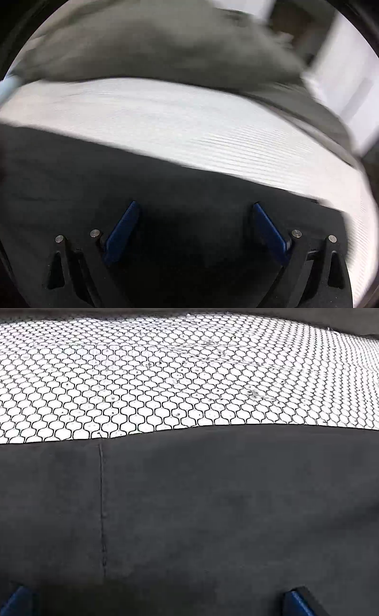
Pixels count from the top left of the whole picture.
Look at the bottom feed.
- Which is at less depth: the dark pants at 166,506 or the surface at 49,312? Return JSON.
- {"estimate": "dark pants at 166,506"}
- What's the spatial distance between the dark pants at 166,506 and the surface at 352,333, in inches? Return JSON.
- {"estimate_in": 17.6}
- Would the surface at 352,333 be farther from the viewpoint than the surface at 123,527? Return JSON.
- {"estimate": true}
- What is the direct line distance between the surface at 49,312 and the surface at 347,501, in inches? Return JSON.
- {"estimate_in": 13.0}
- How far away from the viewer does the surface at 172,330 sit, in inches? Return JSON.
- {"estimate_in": 11.1}
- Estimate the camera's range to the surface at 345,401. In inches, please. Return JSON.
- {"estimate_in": 9.9}
